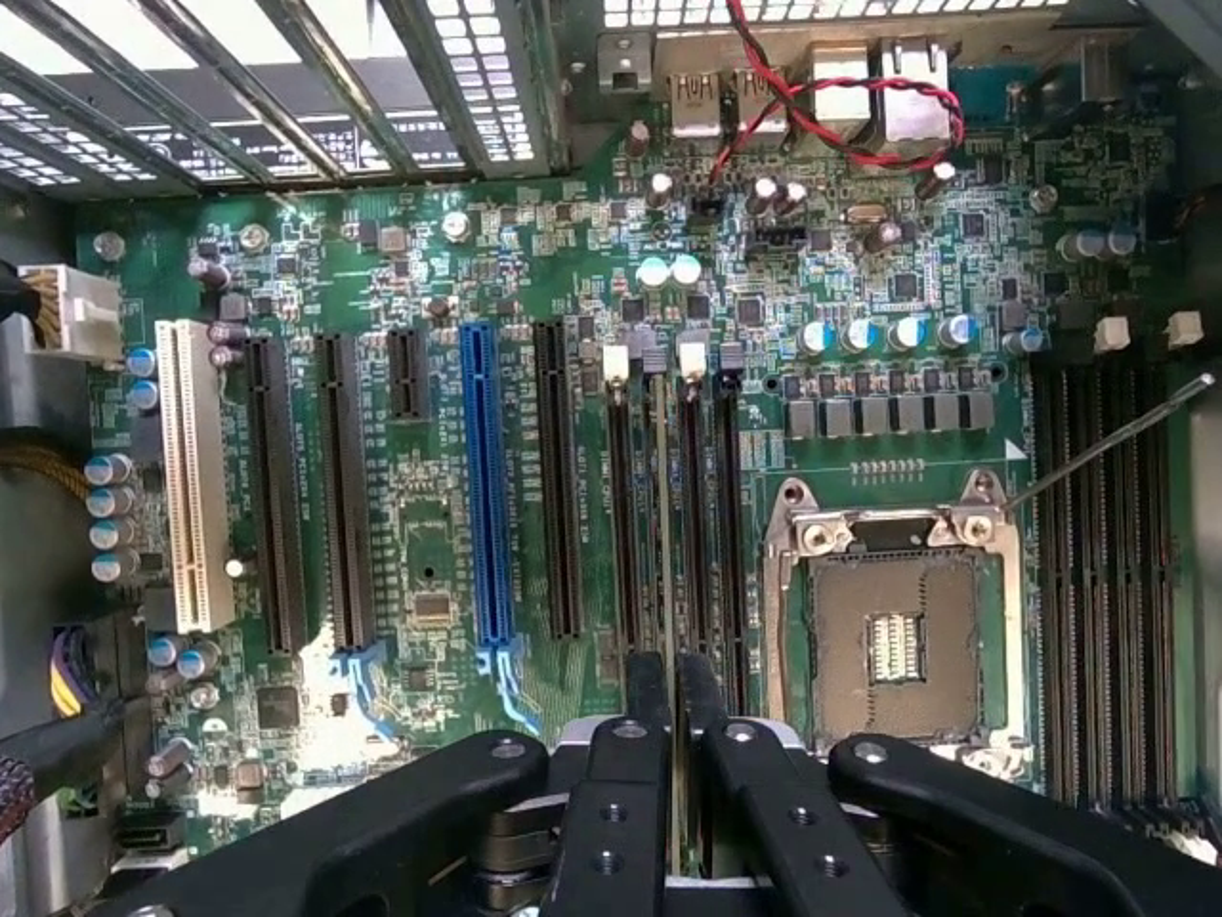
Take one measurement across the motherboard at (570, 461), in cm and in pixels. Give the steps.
Physical size ≈ 29.1 cm
Edge pixels: (99, 487), (1100, 432)
Size in pixels = √((1100 - 99)² + (487 - 432)²) = 1003 px
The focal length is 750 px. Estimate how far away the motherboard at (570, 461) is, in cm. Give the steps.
Distance from the camera = focal length · physical size / size in pixels = 750 · 29.1 / 1003 = 21.8 cm
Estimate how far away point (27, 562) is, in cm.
20.1
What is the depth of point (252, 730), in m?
0.22
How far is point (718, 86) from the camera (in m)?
0.20
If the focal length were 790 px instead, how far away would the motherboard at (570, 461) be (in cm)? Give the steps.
Distance from the camera = focal length · physical size / size in pixels = 790 · 29.1 / 1003 = 22.9 cm
